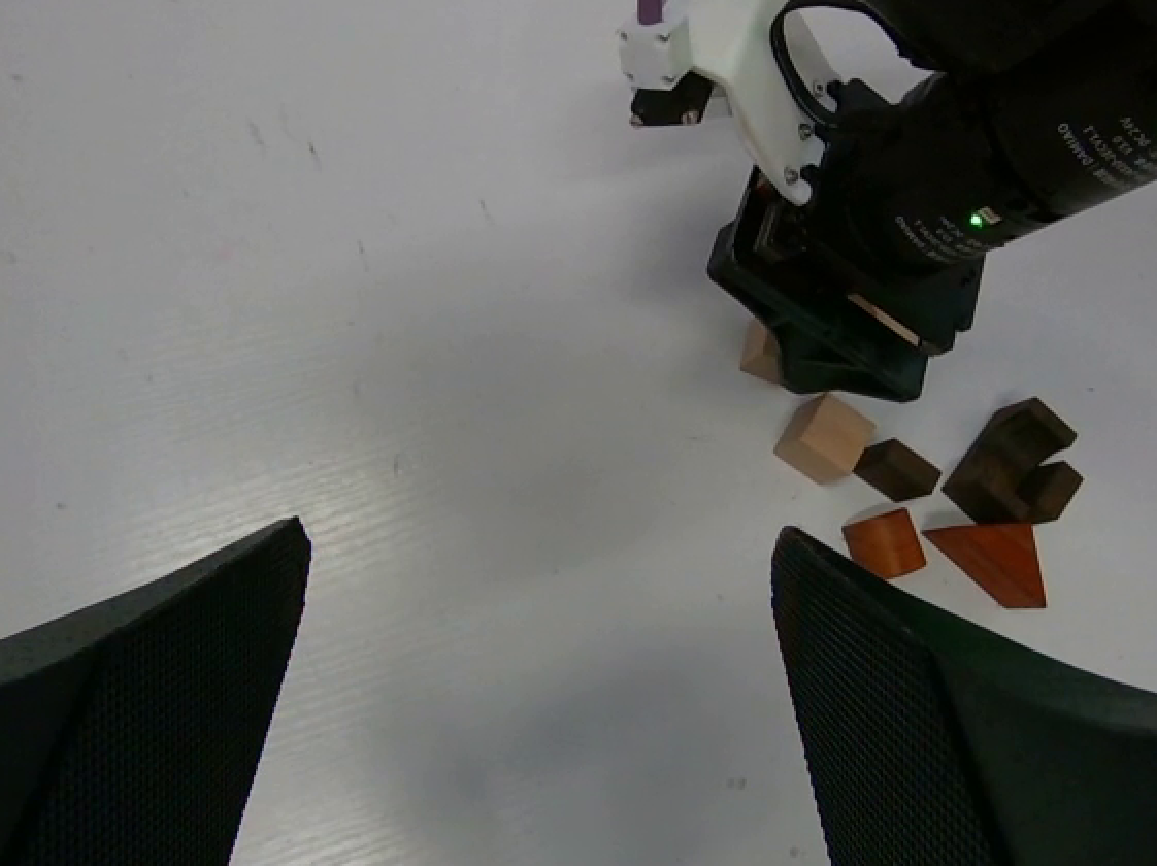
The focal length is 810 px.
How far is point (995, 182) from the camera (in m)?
0.232
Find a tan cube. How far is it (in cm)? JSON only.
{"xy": [828, 436], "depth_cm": 37.6}
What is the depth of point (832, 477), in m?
0.386
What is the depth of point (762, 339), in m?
0.389
